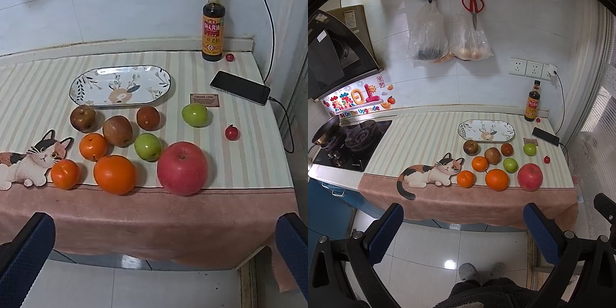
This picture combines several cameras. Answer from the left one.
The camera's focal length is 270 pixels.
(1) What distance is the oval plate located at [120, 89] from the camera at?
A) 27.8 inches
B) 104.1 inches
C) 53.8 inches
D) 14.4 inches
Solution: A
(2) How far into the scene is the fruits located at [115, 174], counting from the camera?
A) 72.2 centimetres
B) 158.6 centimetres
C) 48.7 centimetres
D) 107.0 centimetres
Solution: C
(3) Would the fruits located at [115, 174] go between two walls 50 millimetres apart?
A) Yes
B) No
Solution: B
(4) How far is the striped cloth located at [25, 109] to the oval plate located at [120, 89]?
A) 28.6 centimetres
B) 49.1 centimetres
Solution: A
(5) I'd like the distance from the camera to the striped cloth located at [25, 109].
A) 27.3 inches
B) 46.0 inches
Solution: A
